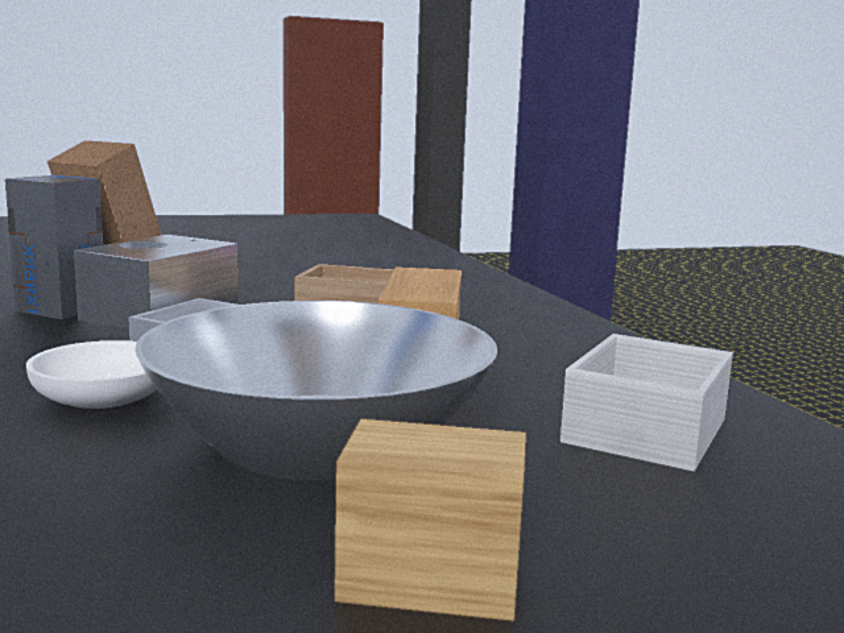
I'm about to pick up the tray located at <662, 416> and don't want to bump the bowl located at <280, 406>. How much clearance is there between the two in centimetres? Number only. 4
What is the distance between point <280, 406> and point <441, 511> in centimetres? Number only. 10
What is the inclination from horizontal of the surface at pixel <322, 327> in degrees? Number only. 58
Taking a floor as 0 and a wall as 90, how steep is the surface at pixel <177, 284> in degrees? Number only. 90
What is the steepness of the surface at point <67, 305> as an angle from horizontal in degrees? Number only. 90
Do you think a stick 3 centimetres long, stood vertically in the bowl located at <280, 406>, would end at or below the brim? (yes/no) yes
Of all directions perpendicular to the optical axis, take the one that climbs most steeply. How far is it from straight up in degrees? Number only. 14
